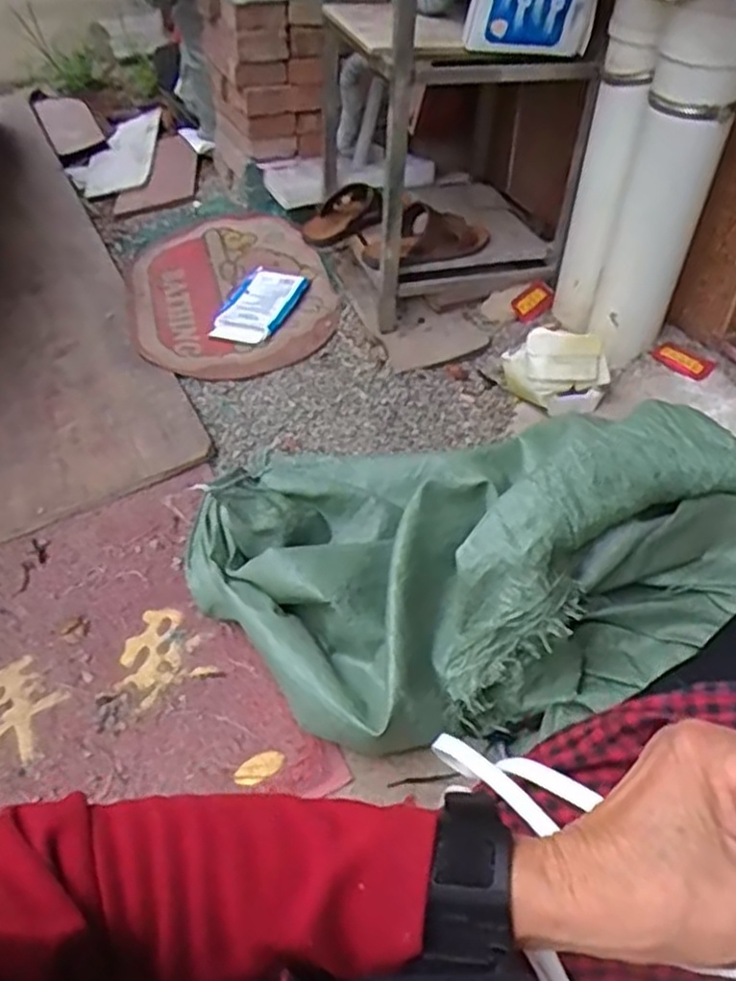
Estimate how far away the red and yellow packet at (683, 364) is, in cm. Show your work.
Endpoints: (654, 348), (710, 374)
True size ≈ 9.6 cm
Size in pixels = √((710 - 654)² + (374 - 348)²) = 62 px
Focal length ≈ 750 px
Distance = focal length × true size / size in pixels = 750 × 9.6 / 62 = 116.1 cm
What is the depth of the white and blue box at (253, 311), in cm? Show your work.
Endpoints: (209, 335), (309, 280)
True size ≈ 22.2 cm
Size in pixels = √((309 - 209)² + (335 - 280)²) = 114 px
Distance = focal length × true size / size in pixels = 750 × 22.2 / 114 = 146.1 cm
